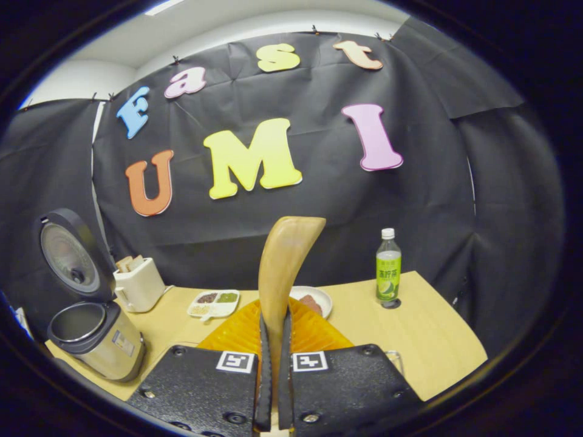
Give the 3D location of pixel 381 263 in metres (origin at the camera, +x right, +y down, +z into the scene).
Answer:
(0.214, 0.116, 0.413)

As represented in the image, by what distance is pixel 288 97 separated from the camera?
637 millimetres

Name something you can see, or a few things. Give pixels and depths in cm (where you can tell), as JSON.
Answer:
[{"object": "green bottle", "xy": [388, 267], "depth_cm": 40.0}, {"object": "small divided dish", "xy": [214, 301], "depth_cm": 52.1}, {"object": "cooker", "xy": [96, 330]}, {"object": "white toaster", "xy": [138, 285], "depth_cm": 44.3}, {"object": "table", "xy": [430, 340]}]

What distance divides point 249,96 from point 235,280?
85.9 centimetres

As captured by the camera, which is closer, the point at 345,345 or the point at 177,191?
the point at 345,345

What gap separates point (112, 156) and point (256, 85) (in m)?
0.805

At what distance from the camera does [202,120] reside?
2.184 feet

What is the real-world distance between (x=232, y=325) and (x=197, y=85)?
1034 mm

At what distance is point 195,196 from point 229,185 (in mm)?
151

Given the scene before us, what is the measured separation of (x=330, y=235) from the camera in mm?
675

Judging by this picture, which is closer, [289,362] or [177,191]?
[289,362]

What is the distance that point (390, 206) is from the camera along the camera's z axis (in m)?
0.644

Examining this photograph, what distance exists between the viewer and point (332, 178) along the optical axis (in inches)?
25.73

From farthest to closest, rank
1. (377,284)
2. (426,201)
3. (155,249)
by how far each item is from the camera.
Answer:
(155,249) → (426,201) → (377,284)

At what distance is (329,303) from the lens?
452 millimetres

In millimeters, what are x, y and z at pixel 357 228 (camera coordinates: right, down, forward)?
(235, 39, 665)

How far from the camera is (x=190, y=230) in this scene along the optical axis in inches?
27.36

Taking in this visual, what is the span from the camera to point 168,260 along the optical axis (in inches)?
27.88
